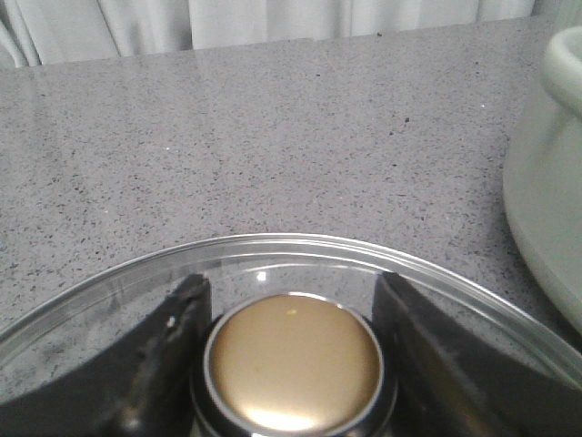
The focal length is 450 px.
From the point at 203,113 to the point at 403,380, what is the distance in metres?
0.316

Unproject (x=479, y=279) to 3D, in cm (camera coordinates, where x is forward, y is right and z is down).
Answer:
(22.0, 9.2, 3.8)

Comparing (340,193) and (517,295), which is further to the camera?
(340,193)

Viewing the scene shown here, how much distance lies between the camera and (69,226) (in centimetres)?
26.2

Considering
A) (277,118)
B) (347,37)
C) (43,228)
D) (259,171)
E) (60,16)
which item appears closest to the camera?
(43,228)

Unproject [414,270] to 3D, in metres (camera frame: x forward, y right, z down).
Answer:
(0.223, 0.061, 0.035)

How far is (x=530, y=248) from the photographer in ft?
0.603

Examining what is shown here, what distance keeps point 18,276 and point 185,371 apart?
0.609 feet

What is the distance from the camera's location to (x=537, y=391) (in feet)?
0.208

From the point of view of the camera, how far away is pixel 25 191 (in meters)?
0.290

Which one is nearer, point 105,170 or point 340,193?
point 340,193

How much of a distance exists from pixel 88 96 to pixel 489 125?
1.110 feet

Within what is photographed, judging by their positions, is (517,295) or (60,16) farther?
(60,16)

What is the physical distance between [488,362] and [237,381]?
0.045 metres

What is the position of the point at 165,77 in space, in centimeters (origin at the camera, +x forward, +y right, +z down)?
(43.1, -12.0, -11.7)

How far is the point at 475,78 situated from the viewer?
41.0 cm

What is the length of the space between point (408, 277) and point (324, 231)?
0.053 meters

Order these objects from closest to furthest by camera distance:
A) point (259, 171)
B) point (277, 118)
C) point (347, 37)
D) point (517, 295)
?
point (517, 295)
point (259, 171)
point (277, 118)
point (347, 37)

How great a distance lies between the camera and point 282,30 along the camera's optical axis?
50.1cm

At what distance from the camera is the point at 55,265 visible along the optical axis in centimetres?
23.7

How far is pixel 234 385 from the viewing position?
85 mm

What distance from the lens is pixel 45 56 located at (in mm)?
462

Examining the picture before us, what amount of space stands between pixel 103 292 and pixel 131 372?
0.537 ft
